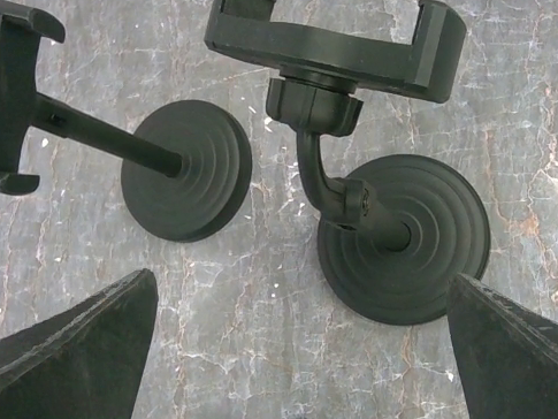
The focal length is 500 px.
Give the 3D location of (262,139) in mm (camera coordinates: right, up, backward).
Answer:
(-12, 53, -382)

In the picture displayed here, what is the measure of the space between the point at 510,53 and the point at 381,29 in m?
0.09

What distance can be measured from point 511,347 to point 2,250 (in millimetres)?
479

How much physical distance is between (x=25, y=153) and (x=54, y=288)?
13.3 cm

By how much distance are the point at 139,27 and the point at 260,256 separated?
0.24 m

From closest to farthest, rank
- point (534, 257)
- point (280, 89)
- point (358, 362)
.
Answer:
1. point (280, 89)
2. point (534, 257)
3. point (358, 362)

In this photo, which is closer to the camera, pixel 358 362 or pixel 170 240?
pixel 358 362

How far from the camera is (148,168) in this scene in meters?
0.40

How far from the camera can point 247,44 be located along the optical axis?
14.8 centimetres

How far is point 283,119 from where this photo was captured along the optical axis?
149 millimetres

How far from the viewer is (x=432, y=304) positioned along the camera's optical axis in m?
0.30

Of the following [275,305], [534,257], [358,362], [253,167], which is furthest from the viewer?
[253,167]

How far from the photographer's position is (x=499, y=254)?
30.4 cm

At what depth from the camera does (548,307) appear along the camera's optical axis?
0.29 metres

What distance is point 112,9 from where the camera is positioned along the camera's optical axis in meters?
0.47

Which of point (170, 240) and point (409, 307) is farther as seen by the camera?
point (170, 240)

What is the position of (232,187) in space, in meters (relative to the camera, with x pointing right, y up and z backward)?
(-0.033, 0.016, -0.371)

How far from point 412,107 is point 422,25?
22.4 cm

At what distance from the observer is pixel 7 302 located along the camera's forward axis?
45.8 cm

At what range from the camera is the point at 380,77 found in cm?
13.0

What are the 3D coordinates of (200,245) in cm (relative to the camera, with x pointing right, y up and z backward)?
(-6.0, -2.8, -38.9)

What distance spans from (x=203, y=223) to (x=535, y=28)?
0.27 meters

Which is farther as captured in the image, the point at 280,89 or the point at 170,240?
the point at 170,240
